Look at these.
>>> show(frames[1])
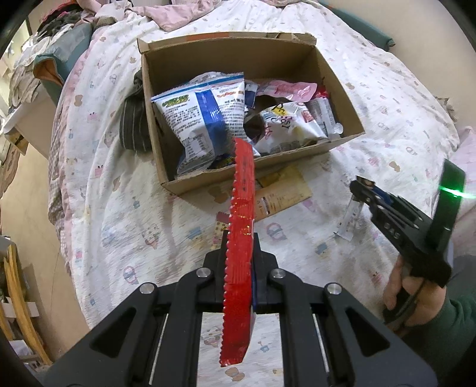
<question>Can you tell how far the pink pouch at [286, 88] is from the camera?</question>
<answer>Close to 260 mm.</answer>
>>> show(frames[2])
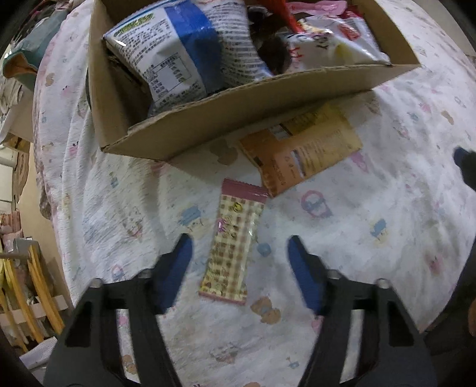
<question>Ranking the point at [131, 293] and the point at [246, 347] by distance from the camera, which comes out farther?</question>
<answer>The point at [246, 347] lies farther out.</answer>
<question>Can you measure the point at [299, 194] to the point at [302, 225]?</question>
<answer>I'd say 25 mm.</answer>
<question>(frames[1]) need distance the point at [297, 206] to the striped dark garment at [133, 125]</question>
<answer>Around 271 mm.</answer>
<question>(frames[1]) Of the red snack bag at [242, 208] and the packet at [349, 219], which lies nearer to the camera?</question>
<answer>The red snack bag is closer to the camera.</answer>
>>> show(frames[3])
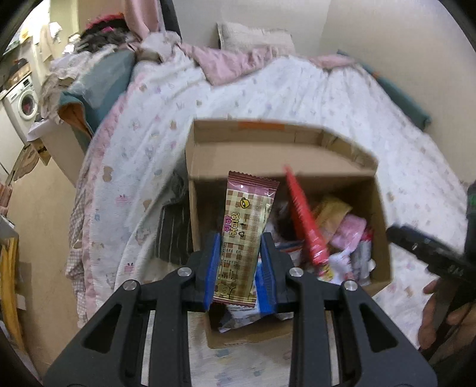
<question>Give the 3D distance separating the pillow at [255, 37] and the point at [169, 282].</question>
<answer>~1510 mm</answer>
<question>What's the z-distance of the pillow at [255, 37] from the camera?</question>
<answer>The depth is 1001 mm.</answer>
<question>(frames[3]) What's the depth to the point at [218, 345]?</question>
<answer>I'd say 135 mm.</answer>
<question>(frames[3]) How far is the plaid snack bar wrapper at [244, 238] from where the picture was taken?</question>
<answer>It's about 125 mm away.</answer>
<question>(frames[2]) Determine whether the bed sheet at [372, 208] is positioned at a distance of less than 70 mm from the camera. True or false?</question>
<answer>false</answer>
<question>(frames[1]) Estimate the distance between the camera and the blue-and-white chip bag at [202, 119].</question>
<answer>The depth is 156 mm.</answer>
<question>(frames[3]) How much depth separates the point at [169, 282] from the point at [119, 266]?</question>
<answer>The point at [119, 266] is farther by 154 mm.</answer>
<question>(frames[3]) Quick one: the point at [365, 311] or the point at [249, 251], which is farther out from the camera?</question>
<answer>The point at [249, 251] lies farther out.</answer>
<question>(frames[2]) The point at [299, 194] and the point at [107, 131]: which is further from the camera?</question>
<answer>It's the point at [299, 194].</answer>
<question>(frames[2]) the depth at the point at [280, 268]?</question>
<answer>About 134 mm.</answer>
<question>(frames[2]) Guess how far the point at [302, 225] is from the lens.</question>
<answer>Approximately 140 mm.</answer>
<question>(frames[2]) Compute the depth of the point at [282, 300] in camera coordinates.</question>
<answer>127 mm from the camera.</answer>
